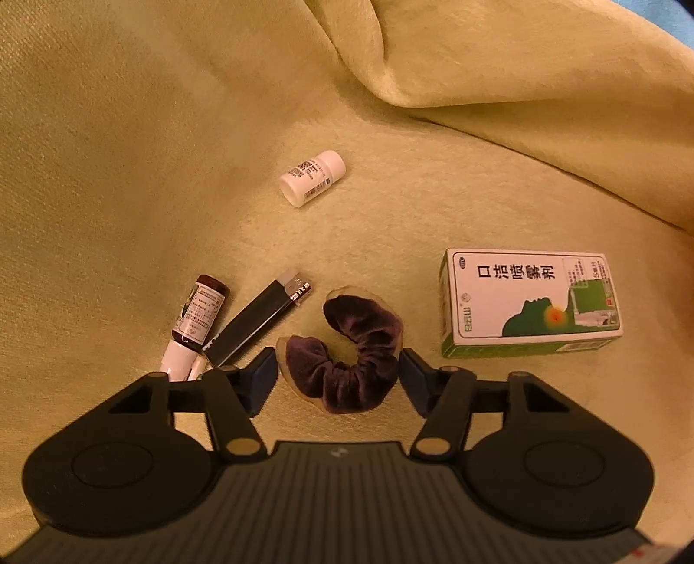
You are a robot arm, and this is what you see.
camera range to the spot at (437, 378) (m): 0.103
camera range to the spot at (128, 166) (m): 0.138
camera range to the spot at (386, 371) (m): 0.145
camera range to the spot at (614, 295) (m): 0.145
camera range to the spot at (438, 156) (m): 0.254
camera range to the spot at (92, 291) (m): 0.138
